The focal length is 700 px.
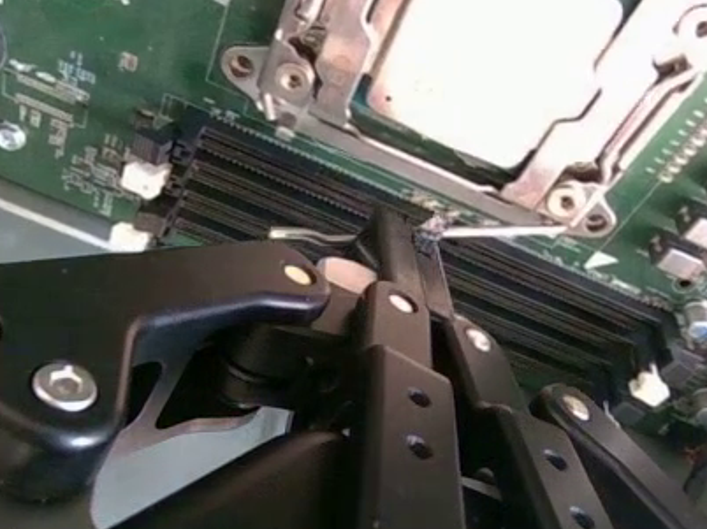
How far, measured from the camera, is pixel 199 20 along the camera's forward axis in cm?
15.6

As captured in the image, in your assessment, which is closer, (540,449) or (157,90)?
(540,449)

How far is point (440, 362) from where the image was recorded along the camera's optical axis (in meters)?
0.12

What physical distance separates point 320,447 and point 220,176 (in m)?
0.11

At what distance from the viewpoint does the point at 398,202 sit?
7.09 inches

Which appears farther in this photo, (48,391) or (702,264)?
(702,264)

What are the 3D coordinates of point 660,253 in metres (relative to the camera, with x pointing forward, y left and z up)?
(0.173, -0.076, 0.002)

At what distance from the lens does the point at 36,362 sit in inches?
2.84

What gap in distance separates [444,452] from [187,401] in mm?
45

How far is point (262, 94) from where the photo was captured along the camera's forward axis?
0.16m

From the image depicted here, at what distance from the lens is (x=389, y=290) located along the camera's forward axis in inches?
4.70

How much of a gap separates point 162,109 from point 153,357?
0.321 feet

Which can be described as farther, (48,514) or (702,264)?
(702,264)

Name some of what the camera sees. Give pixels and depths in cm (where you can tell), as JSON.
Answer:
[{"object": "silvery cpu cover", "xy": [693, 23], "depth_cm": 13.6}, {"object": "thin wire locking lever", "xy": [505, 231]}]

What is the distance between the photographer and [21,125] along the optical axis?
0.18 metres

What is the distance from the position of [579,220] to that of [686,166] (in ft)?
0.09

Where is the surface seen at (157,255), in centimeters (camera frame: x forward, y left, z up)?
(10.0, 2.8, 0.1)

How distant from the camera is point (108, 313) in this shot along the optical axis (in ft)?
0.28
